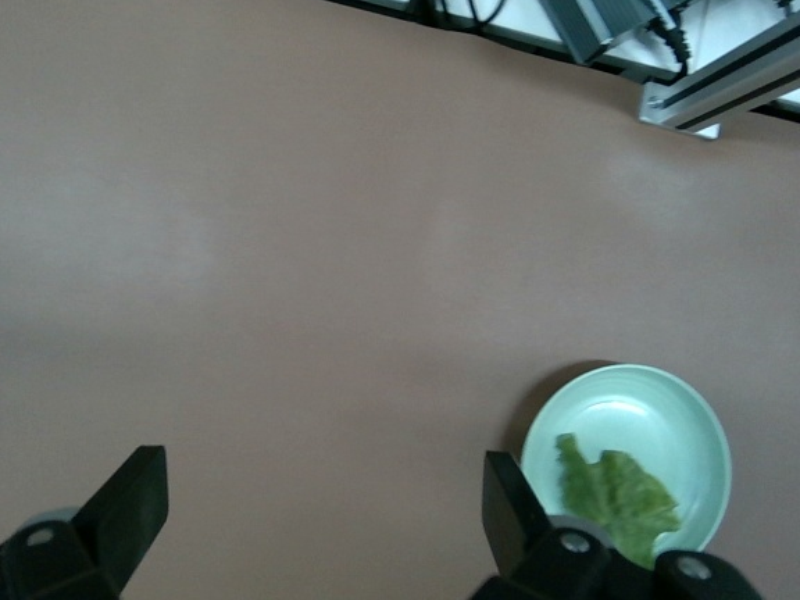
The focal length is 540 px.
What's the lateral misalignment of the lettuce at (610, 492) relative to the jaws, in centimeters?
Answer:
Right: 23.6 centimeters
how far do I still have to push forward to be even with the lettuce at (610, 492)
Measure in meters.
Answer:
0.306 meters
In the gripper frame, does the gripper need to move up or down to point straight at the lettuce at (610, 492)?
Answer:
Down
